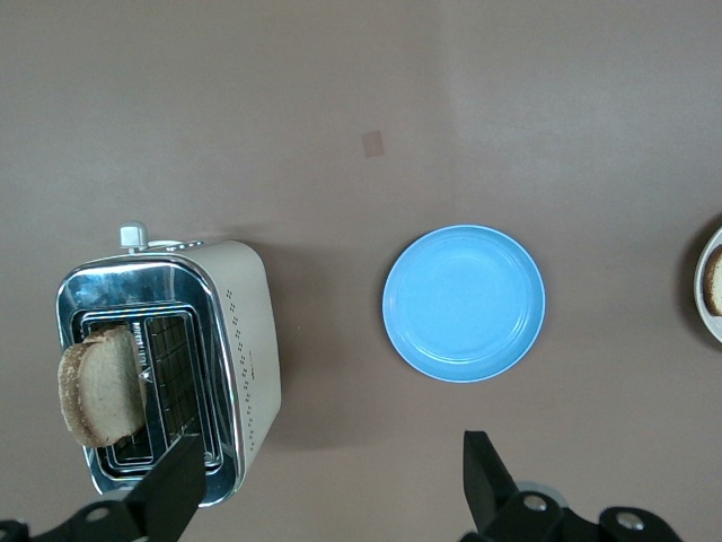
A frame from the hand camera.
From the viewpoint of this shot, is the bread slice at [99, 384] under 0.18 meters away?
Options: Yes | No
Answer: No
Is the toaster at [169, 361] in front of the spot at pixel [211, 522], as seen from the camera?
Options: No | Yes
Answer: Yes
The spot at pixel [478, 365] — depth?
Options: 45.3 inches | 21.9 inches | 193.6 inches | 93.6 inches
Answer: 21.9 inches
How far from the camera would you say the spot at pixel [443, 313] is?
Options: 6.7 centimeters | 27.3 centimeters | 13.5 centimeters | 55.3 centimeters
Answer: 55.3 centimeters
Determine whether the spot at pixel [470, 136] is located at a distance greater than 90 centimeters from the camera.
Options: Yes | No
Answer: No
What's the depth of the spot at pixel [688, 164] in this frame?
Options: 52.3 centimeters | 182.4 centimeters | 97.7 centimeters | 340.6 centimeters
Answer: 52.3 centimeters
